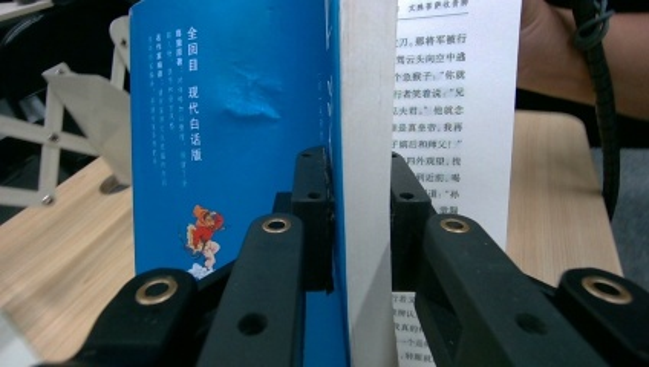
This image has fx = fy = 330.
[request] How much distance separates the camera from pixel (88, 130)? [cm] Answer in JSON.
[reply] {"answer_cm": 33.4}
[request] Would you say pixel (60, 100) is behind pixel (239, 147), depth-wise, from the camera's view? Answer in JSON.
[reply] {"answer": true}
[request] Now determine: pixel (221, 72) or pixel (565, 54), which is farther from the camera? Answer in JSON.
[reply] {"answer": "pixel (565, 54)"}
